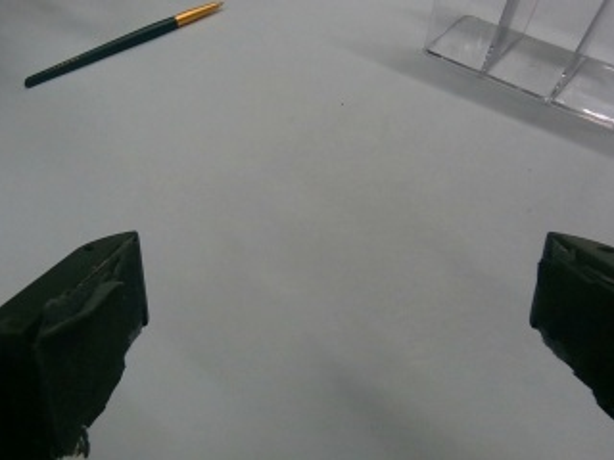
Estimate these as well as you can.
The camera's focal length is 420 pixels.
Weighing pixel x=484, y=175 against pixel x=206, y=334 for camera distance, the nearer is pixel x=206, y=334.
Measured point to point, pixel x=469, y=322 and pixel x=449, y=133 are 11 cm apart.
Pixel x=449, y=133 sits 23 cm from the camera.
